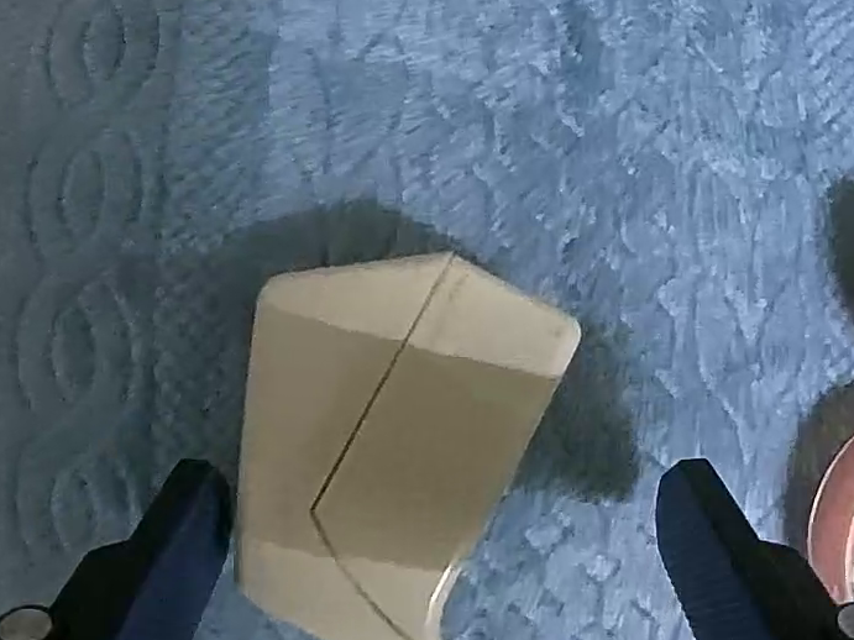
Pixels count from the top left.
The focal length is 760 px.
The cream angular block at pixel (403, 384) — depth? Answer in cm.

About 10.5cm.

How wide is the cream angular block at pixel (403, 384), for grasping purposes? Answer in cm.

About 4.0cm.

